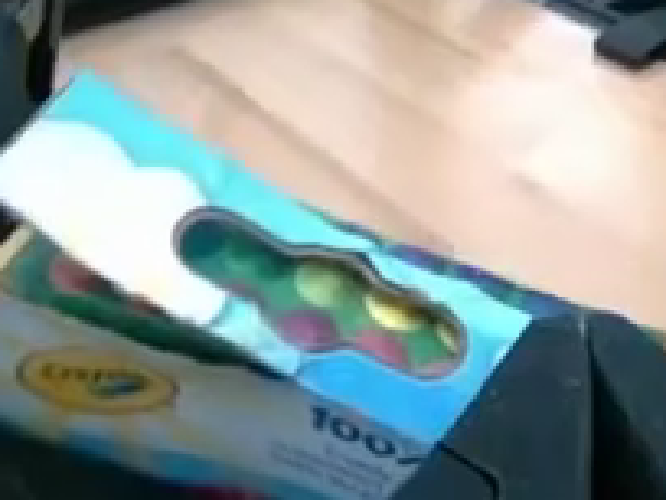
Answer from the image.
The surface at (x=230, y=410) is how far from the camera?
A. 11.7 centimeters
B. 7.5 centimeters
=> A.
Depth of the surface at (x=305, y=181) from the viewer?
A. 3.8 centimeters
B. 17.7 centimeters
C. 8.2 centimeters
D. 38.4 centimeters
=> D.
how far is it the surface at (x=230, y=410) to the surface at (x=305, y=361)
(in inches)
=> 0.5 inches.
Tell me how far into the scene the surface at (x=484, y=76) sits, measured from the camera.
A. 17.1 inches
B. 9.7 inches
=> A.
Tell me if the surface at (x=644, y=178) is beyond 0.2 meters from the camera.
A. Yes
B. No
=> A.
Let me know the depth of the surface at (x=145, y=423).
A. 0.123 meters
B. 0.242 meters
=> A.
